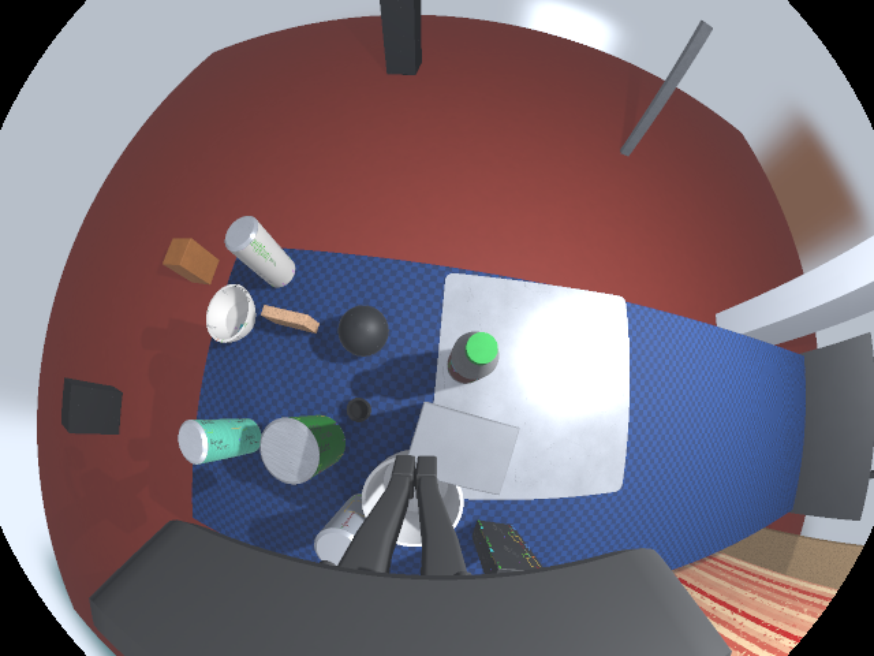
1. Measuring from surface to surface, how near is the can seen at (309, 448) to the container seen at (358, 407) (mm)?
21
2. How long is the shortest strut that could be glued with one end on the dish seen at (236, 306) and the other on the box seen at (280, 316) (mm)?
26
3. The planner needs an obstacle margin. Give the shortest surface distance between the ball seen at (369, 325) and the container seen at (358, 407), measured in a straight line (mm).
55
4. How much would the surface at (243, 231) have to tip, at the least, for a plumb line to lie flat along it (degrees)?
89
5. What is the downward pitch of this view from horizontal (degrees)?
76
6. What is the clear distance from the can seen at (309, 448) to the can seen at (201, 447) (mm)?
60
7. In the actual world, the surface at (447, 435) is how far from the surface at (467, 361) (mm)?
110
